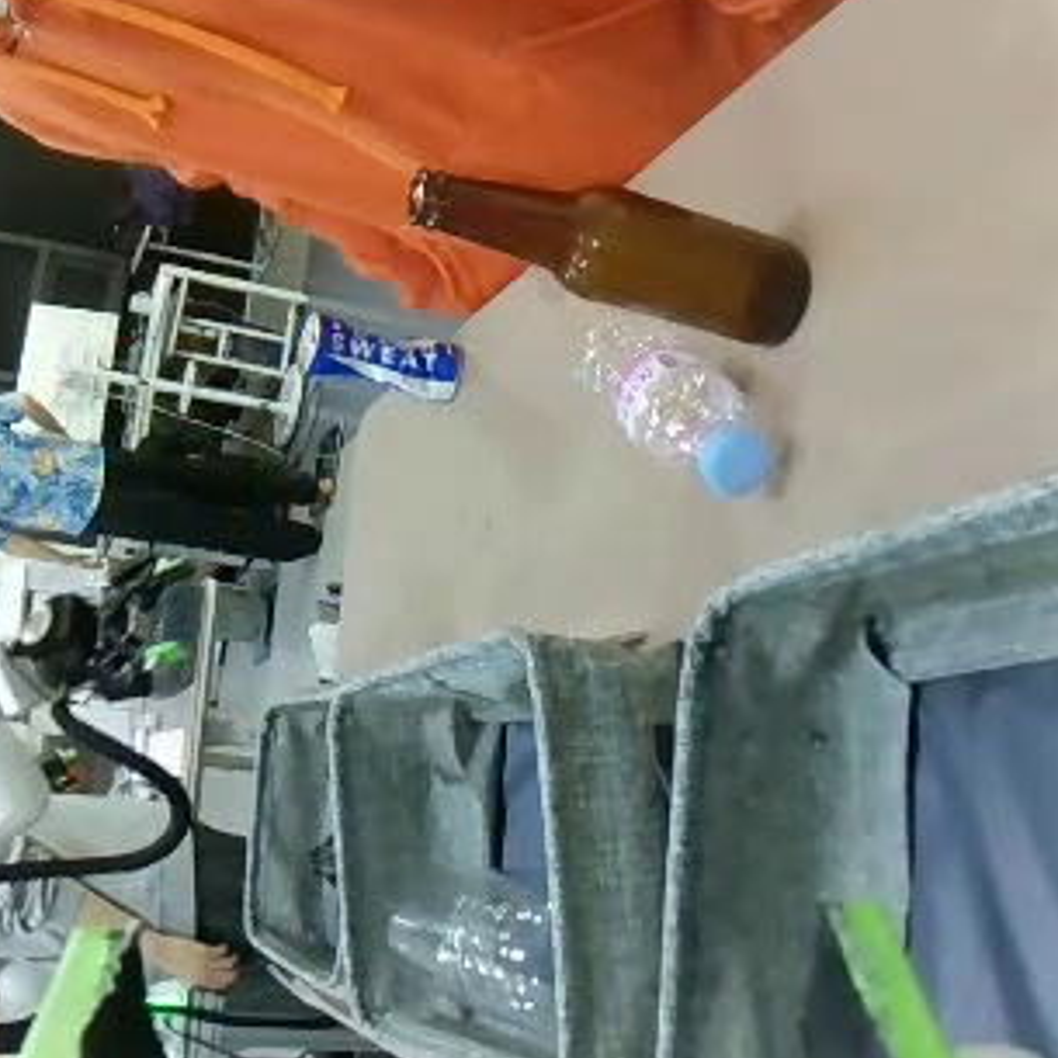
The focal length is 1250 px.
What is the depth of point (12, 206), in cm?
584.8
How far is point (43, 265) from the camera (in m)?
5.87
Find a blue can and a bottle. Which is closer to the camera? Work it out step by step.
Blue can: pixel (435, 365), depth ~ 103.0 cm
Bottle: pixel (643, 254), depth ~ 54.1 cm
Comparison: 54.1 < 103.0
Closer to the camera: bottle
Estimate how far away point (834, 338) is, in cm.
54.7
